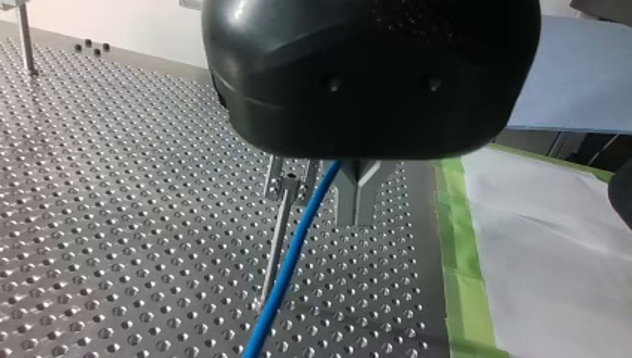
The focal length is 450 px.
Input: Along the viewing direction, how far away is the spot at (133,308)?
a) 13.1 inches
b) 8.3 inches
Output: a
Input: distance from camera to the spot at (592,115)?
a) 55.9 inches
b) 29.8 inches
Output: b
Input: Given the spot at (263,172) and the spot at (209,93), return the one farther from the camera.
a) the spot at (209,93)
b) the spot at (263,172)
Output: a
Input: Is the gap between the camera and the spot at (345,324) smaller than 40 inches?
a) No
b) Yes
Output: b
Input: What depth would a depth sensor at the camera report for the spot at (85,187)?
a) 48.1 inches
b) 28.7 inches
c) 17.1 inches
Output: c
